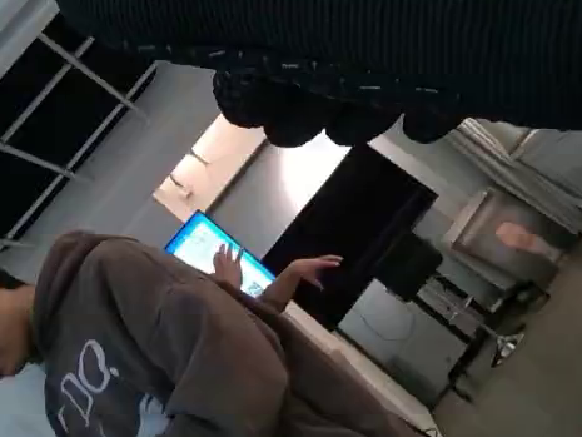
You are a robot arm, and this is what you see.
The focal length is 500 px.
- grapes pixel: No grapes in this image
- lens-to-person at pixel (x=147, y=383) distance: 22 inches
- sensor-to-spot at pixel (x=210, y=372) distance: 19 inches
- measured depth of the spot at pixel (x=162, y=390): 21 inches
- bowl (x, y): Bowl not found
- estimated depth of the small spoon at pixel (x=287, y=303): Not found
